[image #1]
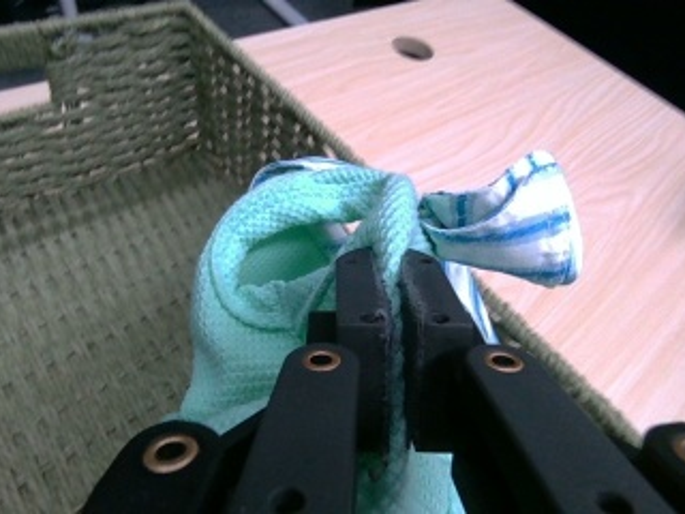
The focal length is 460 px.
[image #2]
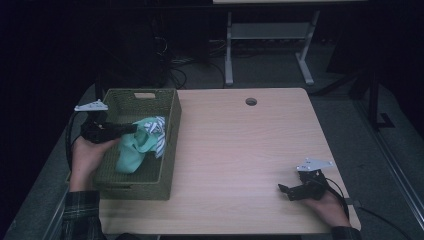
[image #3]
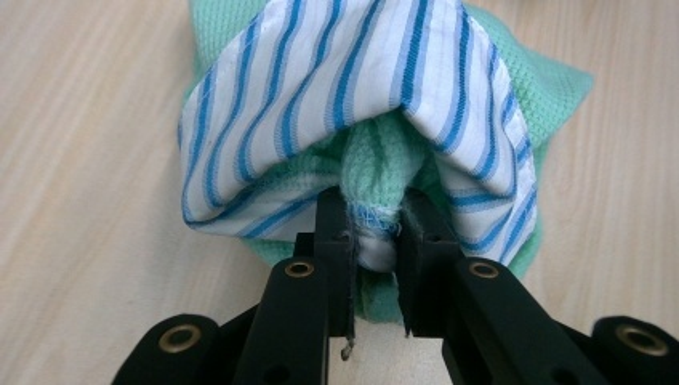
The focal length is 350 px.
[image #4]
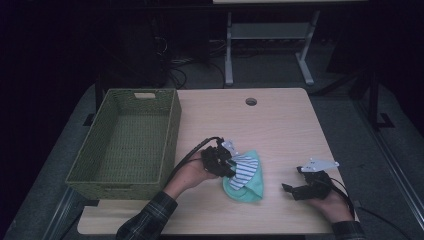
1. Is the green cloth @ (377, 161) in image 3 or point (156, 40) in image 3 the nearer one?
the green cloth @ (377, 161) in image 3
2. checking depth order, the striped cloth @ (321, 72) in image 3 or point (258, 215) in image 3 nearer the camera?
the striped cloth @ (321, 72) in image 3
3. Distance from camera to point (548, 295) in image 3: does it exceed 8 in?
no
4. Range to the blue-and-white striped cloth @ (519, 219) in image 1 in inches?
~4.3 in
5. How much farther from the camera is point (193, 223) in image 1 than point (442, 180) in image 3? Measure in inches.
9.0 in
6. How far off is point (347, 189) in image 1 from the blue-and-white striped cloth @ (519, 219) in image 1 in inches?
~2.4 in
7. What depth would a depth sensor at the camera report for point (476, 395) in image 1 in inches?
~2.6 in
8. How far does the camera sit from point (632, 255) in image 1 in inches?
~15.8 in
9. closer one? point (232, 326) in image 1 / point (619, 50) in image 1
point (232, 326) in image 1
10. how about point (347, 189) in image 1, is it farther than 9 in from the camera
no
